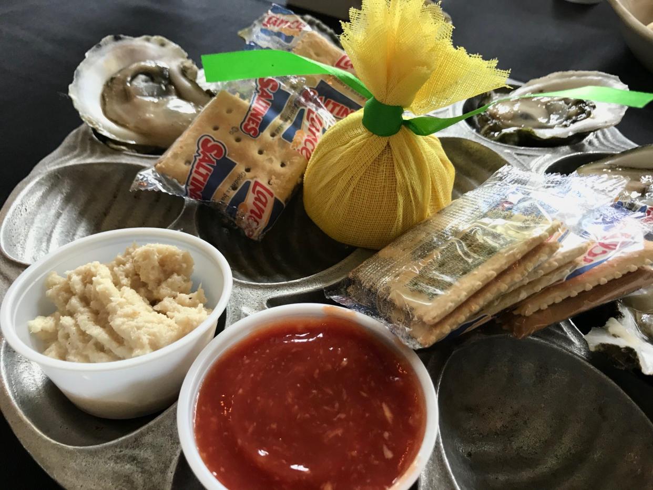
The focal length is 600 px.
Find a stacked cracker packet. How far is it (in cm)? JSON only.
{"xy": [479, 255], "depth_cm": 18.9}
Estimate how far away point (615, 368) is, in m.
0.202
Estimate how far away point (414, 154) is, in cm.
21.3
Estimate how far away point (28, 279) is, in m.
0.185
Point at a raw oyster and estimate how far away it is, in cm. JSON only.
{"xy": [550, 112], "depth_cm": 30.1}
